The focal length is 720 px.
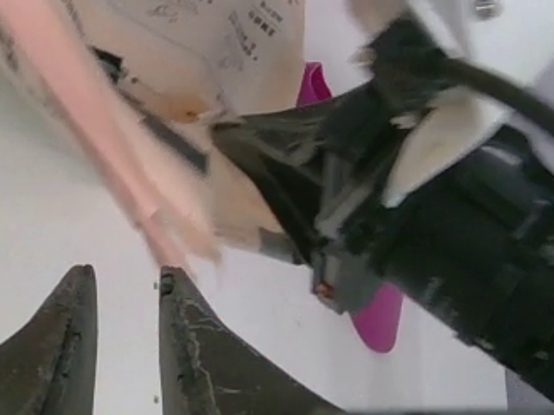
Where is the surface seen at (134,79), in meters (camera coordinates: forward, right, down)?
(0.304, -0.061, -0.055)

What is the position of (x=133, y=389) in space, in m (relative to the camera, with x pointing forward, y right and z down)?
(0.357, -0.073, 0.092)

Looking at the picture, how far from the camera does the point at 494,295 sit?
229 mm

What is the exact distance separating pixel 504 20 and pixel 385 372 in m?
0.435

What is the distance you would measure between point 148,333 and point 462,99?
23.6 cm

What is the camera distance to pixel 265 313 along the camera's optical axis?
0.460 m

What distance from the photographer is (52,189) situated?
0.330 meters

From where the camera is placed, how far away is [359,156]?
0.723 feet

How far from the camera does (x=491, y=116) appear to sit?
0.186m

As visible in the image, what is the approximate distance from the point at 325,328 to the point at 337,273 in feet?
0.847

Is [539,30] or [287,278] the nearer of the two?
[539,30]

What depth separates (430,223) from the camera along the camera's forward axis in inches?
9.15

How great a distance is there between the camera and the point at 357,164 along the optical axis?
0.729ft

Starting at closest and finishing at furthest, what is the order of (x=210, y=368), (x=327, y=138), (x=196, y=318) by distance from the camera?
1. (x=210, y=368)
2. (x=196, y=318)
3. (x=327, y=138)

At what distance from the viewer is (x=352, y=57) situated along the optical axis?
0.601 metres

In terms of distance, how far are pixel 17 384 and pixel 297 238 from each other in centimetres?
21.0

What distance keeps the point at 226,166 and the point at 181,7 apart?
0.276 ft

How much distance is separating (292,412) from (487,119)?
0.126m

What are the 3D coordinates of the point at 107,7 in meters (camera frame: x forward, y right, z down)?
(0.298, -0.072, -0.086)

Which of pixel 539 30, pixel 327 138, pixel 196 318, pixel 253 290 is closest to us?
pixel 196 318

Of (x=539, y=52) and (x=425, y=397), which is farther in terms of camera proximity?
(x=425, y=397)

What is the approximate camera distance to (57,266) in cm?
32.7

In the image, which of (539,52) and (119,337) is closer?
(539,52)
